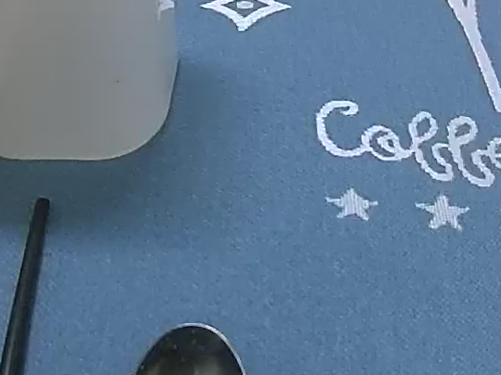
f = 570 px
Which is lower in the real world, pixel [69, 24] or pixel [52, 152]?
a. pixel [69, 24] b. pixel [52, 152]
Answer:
b.
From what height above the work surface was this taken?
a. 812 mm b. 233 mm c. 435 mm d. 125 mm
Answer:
d.
